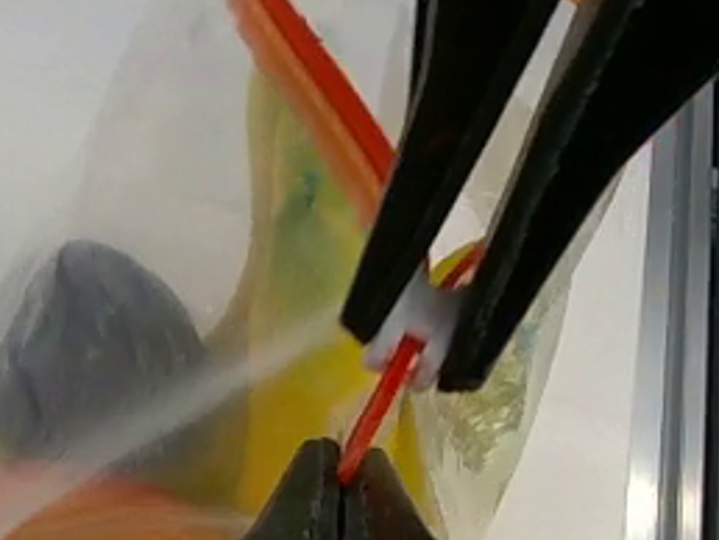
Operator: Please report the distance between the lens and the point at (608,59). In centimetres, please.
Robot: 10.6 cm
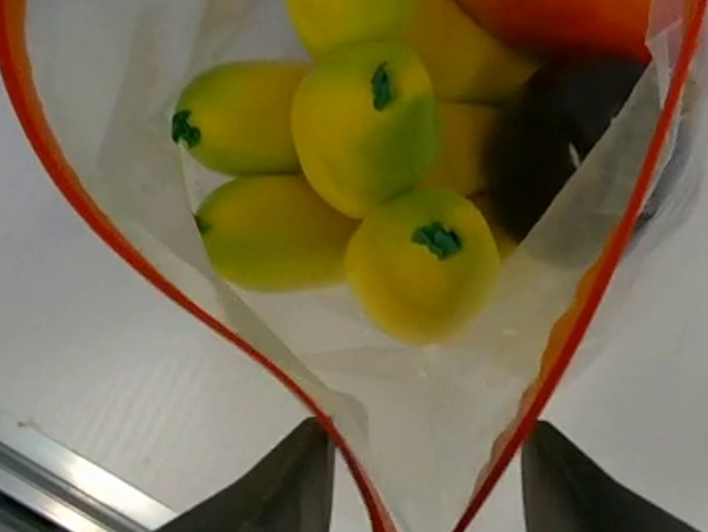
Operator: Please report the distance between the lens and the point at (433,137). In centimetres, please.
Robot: 15.1 cm
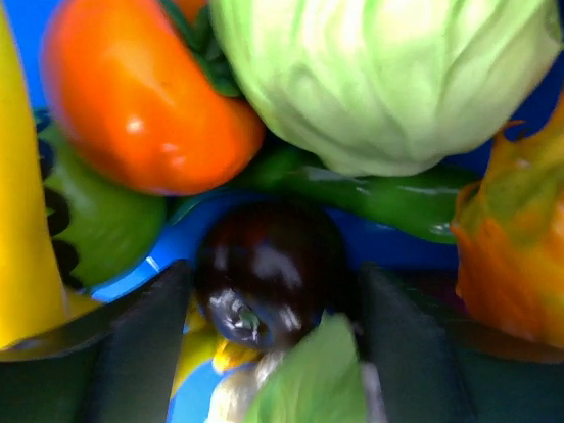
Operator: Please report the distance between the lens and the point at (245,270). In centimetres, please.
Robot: 12.9 cm
